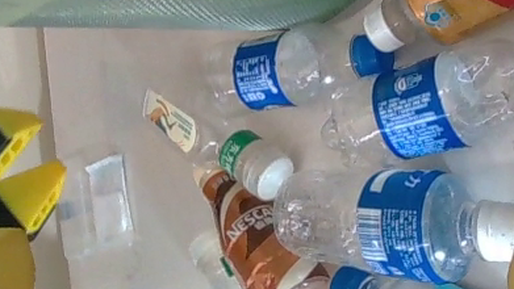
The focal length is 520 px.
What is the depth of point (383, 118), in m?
0.299
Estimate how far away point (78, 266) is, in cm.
71.7
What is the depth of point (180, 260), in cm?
53.9
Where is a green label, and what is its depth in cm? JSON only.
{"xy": [242, 138], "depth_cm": 41.9}
